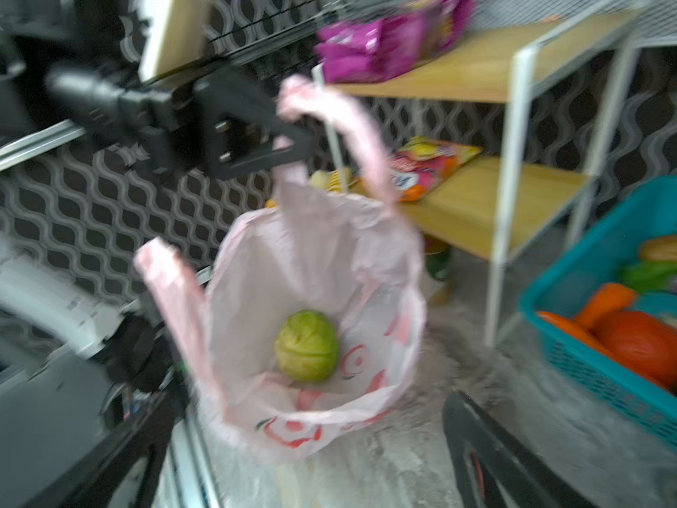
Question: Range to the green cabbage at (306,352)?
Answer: 0.380 m, roughly.

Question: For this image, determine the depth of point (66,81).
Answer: Approximately 0.180 m.

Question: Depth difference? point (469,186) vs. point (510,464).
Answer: Estimated 0.378 m.

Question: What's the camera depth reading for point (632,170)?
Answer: Maybe 0.504 m.

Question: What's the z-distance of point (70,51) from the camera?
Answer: It's 0.171 m away.

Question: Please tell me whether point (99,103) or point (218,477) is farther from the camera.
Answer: Point (218,477), I'd say.

